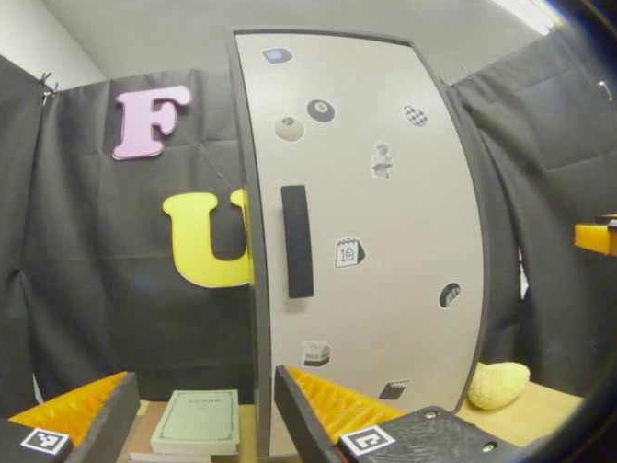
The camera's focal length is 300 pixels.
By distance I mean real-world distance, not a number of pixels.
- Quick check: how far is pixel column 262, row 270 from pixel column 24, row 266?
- 100 centimetres
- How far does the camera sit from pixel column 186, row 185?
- 93 centimetres
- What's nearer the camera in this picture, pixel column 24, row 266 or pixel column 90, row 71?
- pixel column 24, row 266
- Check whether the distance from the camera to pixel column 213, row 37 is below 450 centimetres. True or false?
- true
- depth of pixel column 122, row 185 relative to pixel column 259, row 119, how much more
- 44 centimetres
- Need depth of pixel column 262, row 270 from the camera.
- 39 centimetres
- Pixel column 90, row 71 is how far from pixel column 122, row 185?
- 209 centimetres
